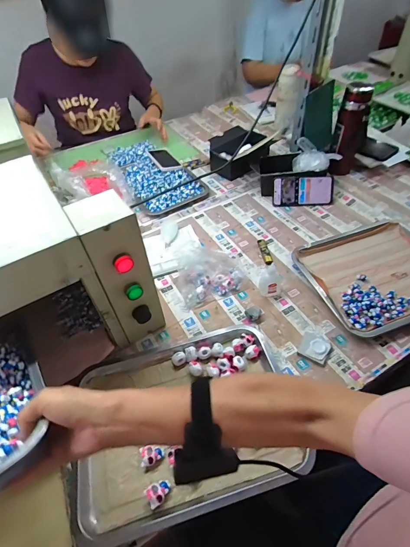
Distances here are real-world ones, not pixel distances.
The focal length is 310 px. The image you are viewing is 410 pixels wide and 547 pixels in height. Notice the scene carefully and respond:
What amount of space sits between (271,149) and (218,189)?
248mm

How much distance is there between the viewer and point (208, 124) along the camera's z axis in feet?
3.84

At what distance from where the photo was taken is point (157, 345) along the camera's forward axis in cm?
60.4

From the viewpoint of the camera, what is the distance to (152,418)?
12.12 inches

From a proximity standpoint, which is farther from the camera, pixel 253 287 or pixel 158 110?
pixel 158 110

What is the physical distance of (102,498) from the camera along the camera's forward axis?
0.44 m

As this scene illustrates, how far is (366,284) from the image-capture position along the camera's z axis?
2.097ft

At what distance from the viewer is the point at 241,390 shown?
1.034 ft

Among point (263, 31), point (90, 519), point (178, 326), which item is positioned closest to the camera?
point (90, 519)

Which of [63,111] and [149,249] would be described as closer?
[149,249]

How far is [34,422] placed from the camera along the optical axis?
0.32m

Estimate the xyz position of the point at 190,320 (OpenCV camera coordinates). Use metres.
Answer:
(-0.029, 0.097, 0.642)

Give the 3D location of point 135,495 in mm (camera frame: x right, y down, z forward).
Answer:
(-100, 319, 447)

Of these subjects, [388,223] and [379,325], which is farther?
[388,223]

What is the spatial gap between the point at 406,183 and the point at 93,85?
3.276 feet

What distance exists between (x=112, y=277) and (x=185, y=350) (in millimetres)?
197

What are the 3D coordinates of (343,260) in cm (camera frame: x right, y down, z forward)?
(32.2, -3.0, 72.0)

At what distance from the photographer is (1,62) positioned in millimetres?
1600

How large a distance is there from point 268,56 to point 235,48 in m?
0.82

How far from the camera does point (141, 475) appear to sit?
45.8 cm

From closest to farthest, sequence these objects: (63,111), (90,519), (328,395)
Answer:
(328,395) → (90,519) → (63,111)

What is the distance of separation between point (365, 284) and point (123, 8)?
1786 mm

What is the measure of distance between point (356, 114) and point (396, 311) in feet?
1.53
